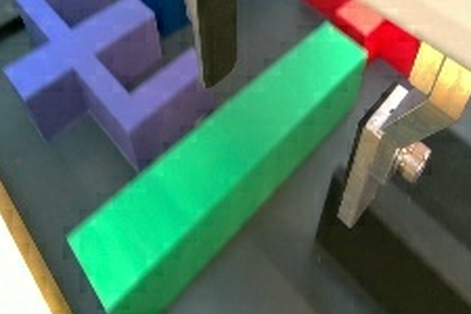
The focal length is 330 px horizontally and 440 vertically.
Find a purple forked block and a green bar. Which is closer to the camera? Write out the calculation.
Purple forked block: at (93, 49), depth ≈ 22.3 cm
Green bar: at (139, 252), depth ≈ 15.1 cm
Compare the depths: 15.1 < 22.3
Closer to the camera: green bar
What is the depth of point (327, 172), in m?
0.223
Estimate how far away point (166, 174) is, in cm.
17.1
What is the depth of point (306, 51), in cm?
22.2
